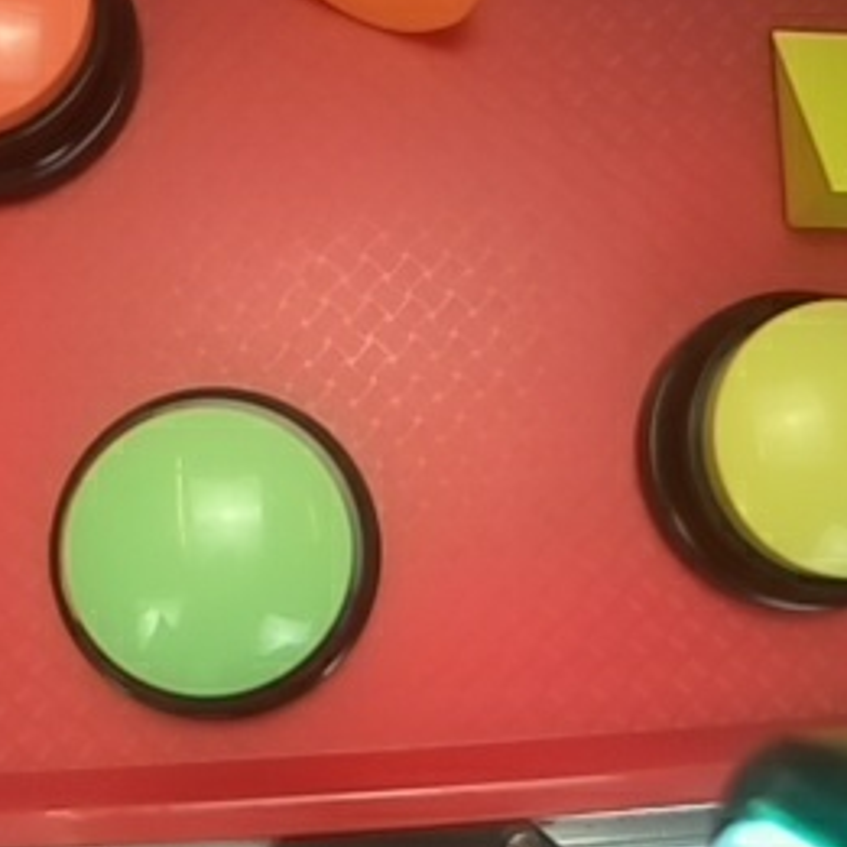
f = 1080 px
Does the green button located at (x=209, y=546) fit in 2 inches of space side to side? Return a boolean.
false
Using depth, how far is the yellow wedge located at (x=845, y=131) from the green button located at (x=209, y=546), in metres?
about 0.206 metres
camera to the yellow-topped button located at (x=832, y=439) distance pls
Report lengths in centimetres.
about 26.1 centimetres
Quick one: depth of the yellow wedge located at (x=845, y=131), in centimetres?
about 28.7 centimetres
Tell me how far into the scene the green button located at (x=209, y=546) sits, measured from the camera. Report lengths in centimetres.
about 25.8 centimetres
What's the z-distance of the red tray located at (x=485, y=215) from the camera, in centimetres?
about 29.4 centimetres
